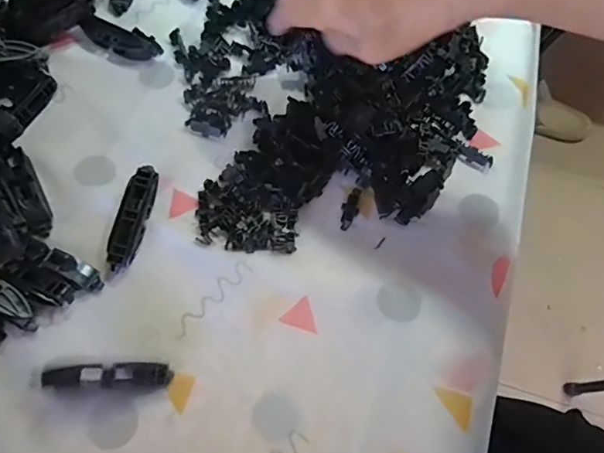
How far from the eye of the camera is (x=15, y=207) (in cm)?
35.9

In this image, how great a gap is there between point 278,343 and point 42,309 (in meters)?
0.17

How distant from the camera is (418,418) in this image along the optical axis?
33.0cm

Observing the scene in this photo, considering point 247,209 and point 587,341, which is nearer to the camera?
point 247,209

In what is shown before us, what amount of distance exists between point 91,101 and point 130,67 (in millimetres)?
47

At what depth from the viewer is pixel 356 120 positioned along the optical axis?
400mm

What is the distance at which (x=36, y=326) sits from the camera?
0.34 m

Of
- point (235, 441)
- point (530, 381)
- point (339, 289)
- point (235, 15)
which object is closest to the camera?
point (235, 441)

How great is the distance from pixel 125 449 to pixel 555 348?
2.832ft

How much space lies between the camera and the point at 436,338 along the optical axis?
0.35 metres

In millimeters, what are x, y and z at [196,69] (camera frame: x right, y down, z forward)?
(-94, -139, 436)

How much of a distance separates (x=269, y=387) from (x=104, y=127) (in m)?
0.25

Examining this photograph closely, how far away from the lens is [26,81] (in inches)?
16.17

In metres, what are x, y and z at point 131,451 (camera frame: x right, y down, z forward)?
(-0.110, 0.145, 0.315)

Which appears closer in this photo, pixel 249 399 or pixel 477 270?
pixel 249 399

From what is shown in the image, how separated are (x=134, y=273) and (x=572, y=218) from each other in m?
0.99

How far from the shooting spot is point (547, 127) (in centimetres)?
111.7

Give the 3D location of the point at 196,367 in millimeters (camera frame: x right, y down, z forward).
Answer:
(-72, 97, 337)

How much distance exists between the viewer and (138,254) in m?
0.36

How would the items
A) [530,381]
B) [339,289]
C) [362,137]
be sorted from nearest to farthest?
1. [339,289]
2. [362,137]
3. [530,381]

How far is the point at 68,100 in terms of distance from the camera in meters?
0.42

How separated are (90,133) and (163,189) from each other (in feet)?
0.28

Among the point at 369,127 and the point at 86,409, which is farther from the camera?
the point at 369,127
